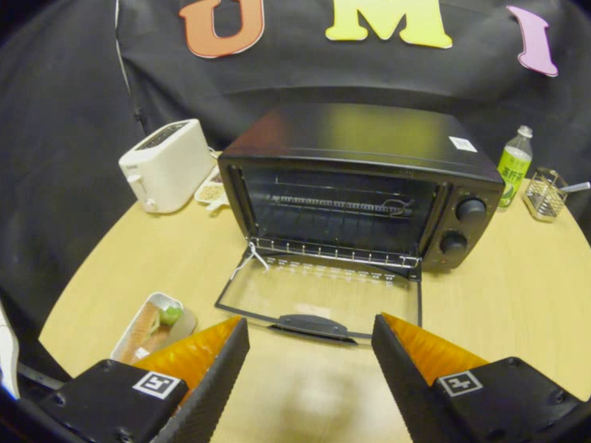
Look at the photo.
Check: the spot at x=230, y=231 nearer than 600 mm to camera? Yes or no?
Yes
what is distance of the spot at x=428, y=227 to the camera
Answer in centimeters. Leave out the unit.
27.8
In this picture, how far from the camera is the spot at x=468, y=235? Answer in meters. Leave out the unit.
0.262
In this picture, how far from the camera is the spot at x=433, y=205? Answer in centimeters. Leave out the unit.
25.4
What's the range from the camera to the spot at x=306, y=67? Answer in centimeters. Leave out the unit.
58.8
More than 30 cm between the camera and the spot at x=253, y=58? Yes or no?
Yes
